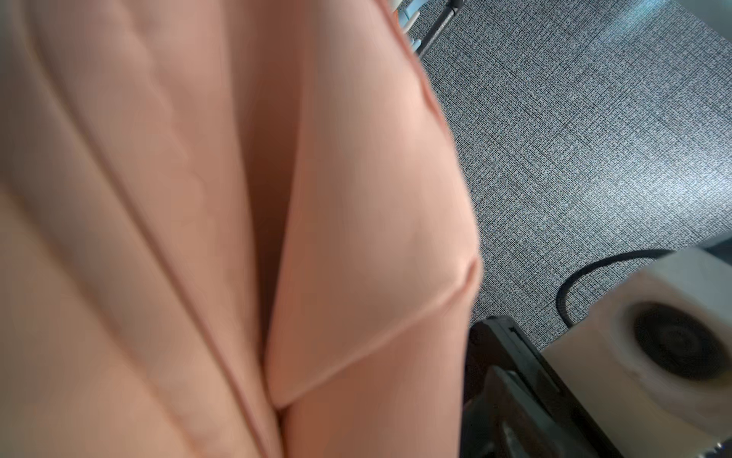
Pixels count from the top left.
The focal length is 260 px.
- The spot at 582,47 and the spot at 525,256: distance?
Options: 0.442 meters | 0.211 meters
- 0.442 meters
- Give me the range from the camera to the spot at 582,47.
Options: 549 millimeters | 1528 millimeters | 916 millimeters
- 549 millimeters
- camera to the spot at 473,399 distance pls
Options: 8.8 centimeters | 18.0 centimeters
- 8.8 centimeters
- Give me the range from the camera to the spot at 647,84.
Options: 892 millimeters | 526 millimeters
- 526 millimeters
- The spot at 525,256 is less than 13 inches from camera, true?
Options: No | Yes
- No
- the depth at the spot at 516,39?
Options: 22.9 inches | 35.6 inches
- 22.9 inches
